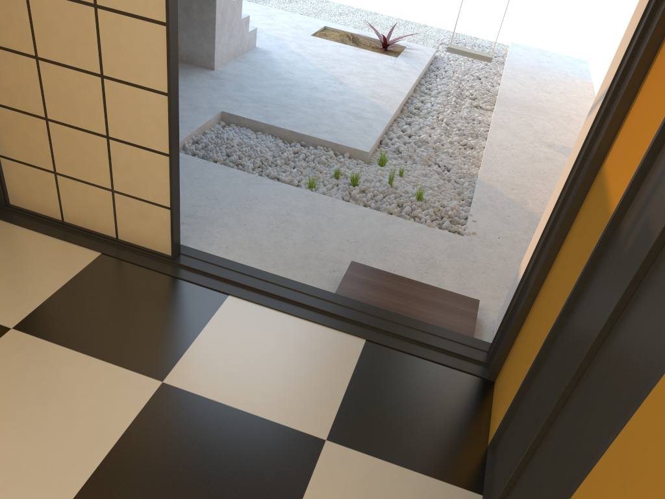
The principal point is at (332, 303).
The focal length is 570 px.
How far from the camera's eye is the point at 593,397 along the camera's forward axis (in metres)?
1.32

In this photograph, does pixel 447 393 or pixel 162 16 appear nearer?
pixel 162 16

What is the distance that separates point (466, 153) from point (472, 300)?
2.23 meters

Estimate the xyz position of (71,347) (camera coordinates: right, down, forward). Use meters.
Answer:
(-1.03, 0.17, 2.25)

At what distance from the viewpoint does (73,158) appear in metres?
2.59

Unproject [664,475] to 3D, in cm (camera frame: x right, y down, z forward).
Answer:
(50, 26, 87)

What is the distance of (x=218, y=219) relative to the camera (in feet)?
11.0

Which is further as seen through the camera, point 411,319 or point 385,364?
point 411,319

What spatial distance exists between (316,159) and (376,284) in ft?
5.23

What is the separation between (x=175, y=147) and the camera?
95.1 inches

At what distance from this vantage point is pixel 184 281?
267 centimetres

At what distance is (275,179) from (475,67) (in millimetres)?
4050

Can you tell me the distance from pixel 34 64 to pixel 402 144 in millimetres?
2930

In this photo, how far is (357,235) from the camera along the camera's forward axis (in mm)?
3468

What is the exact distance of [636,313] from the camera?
123 centimetres

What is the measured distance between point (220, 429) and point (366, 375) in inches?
25.6

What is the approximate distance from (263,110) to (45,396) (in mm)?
3181

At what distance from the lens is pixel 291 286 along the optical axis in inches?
108

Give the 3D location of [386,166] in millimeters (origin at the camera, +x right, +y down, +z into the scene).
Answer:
(401, -1031, 4294)

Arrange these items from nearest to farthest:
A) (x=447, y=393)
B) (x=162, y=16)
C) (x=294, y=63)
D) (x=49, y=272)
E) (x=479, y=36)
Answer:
(x=162, y=16), (x=447, y=393), (x=49, y=272), (x=294, y=63), (x=479, y=36)

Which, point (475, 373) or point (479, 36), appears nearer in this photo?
point (475, 373)

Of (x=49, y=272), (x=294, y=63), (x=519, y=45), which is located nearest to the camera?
(x=49, y=272)

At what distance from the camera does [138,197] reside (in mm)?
2611
